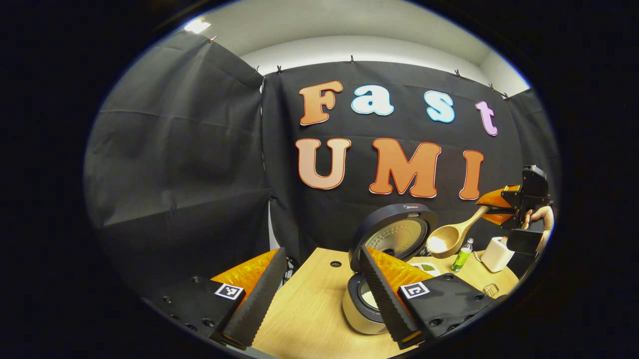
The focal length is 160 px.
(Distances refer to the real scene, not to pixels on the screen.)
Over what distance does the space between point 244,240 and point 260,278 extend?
0.872 m

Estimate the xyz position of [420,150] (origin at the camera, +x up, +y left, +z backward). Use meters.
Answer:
(0.184, -0.519, -0.697)

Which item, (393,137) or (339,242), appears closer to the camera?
(393,137)

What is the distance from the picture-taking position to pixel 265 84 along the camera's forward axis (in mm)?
952

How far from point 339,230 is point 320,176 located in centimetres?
37.8

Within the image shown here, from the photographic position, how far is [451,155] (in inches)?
25.29

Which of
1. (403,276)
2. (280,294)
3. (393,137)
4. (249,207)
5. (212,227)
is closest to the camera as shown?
(403,276)

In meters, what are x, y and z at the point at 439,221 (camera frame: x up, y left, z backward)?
(-0.253, -0.664, -0.678)

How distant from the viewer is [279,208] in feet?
3.394

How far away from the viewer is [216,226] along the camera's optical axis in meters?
0.606

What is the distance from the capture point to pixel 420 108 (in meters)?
0.680

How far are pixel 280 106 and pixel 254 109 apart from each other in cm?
18.0

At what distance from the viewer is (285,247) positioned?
107.6 cm

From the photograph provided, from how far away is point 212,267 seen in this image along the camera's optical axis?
1.776 ft

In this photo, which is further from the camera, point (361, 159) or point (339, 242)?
point (339, 242)

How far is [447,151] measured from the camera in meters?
0.649

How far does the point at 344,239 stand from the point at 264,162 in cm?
74.5
